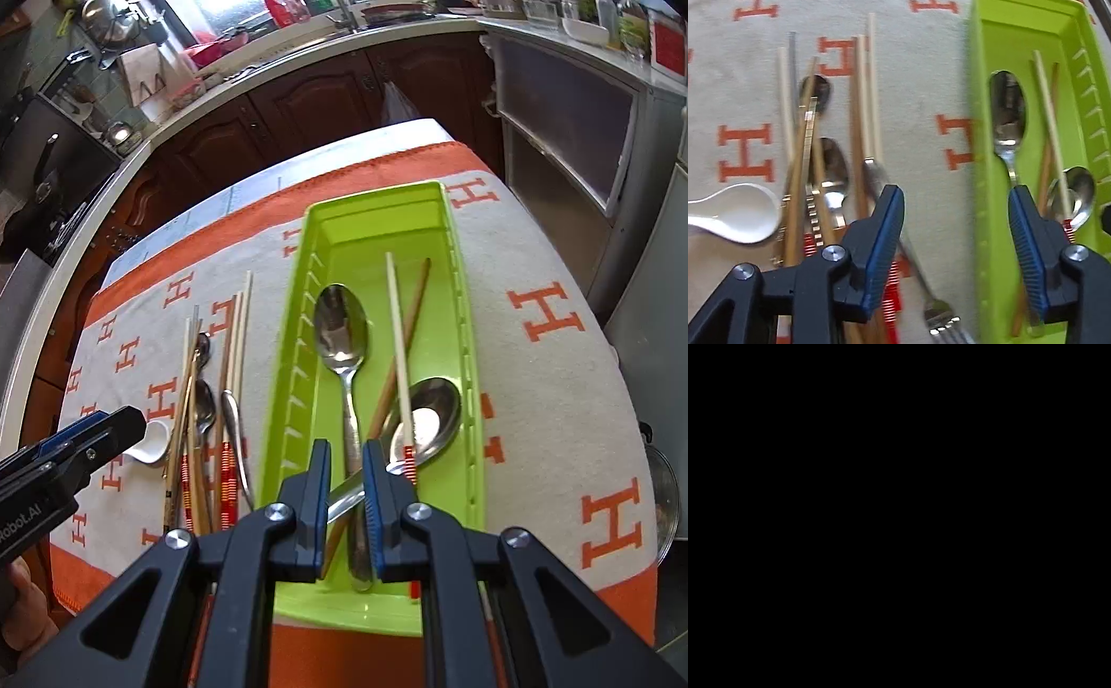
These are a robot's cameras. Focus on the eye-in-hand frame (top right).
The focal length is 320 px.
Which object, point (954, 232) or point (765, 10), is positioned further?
point (765, 10)

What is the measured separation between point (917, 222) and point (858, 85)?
4.38 inches

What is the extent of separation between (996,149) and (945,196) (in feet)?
0.168

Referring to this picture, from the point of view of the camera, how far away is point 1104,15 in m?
0.600

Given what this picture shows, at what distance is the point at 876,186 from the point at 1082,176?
6.28 inches

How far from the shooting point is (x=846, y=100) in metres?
0.236

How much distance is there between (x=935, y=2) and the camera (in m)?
0.268

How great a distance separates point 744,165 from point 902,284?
0.461 ft

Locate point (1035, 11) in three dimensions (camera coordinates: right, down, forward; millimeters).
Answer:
(126, -149, 248)

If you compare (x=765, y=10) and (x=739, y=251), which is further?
(x=765, y=10)

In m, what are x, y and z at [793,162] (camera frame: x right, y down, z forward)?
(-0.074, -0.004, 0.211)

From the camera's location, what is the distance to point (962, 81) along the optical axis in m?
0.249

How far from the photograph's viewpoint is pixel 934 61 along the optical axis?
25.1 cm

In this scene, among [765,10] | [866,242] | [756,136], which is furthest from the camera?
[765,10]

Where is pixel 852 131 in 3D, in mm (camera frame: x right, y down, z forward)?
(-35, -29, 230)

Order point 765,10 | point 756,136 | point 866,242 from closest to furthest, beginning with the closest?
point 866,242, point 756,136, point 765,10

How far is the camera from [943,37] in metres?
0.258

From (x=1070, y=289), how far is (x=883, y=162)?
0.171 meters

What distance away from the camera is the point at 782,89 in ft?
0.765

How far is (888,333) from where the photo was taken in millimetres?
194

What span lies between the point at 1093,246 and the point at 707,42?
1.252ft

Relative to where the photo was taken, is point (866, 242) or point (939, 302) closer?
point (866, 242)

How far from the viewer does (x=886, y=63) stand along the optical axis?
0.246m
